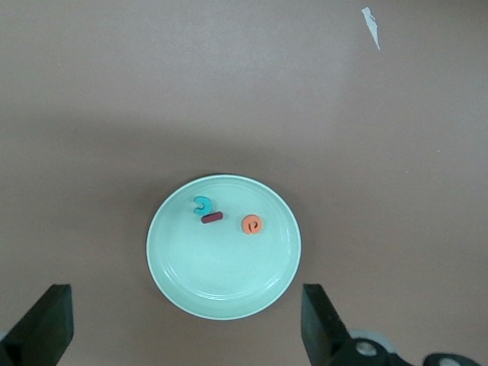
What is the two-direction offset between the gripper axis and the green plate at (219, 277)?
2.0 cm right, 14.6 cm down.

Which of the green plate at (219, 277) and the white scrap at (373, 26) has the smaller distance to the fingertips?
The green plate.

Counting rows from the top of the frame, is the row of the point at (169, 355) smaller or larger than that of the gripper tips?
Larger.

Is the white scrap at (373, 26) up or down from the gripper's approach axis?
Up.

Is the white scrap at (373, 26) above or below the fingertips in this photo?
Above.

